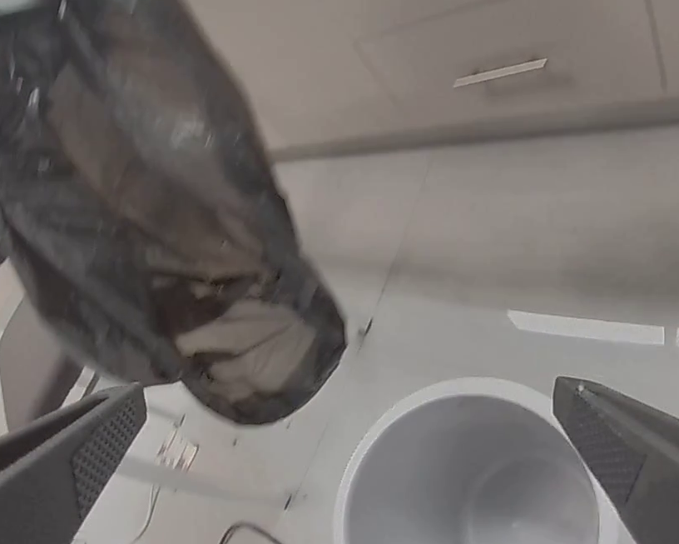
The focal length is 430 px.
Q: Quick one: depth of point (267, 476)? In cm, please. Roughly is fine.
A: 75 cm
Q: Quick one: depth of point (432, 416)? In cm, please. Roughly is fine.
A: 40 cm
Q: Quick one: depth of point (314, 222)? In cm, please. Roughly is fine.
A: 103 cm
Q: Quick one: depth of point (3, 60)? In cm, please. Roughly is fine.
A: 18 cm
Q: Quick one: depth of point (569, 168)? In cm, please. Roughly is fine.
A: 67 cm
